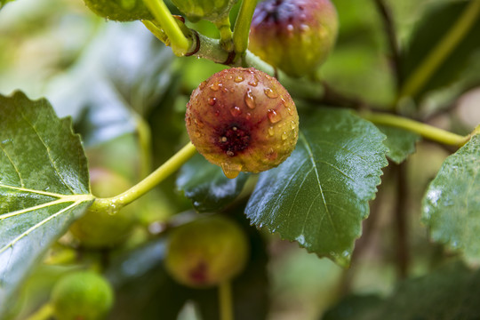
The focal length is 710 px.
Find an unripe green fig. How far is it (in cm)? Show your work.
Location: (243, 121)
Edges: (190, 100), (296, 142)
Size in pixels = sqrt((296 - 190)^2 + (142 - 100)^2) = 114 px
True size ≈ 3.8 cm
Distance = focal length * true size / size in pixels = 710 * 3.8 / 114 = 23.7 cm
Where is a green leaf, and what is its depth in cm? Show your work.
Location: (323, 185)
Edges: (291, 238), (360, 119)
Size in pixels = sqrt((360 - 291)^2 + (238 - 119)^2) = 138 px
True size ≈ 4.9 cm
Distance = focal length * true size / size in pixels = 710 * 4.9 / 138 = 25.2 cm
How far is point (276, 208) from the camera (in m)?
0.251
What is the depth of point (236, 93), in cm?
23.4
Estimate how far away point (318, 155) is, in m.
0.265
